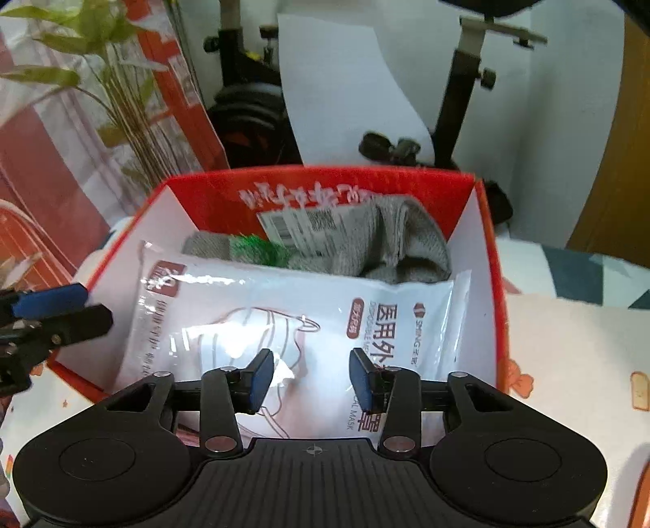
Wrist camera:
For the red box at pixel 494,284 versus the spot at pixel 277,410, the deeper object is the spot at pixel 277,410.
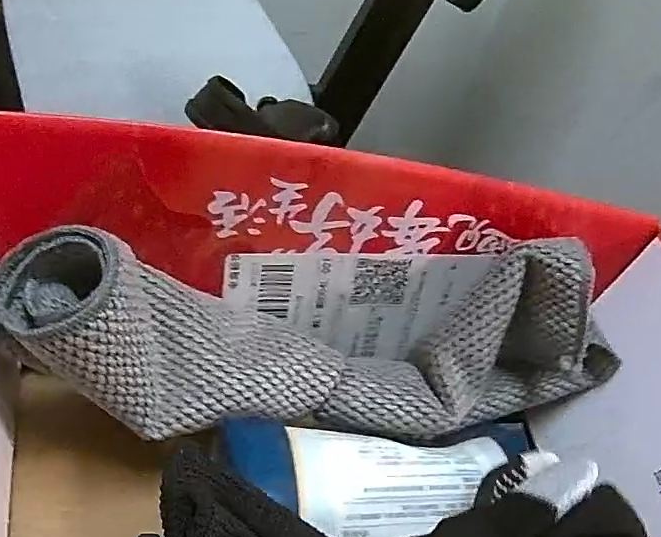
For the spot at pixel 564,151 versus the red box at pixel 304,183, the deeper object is the spot at pixel 564,151.
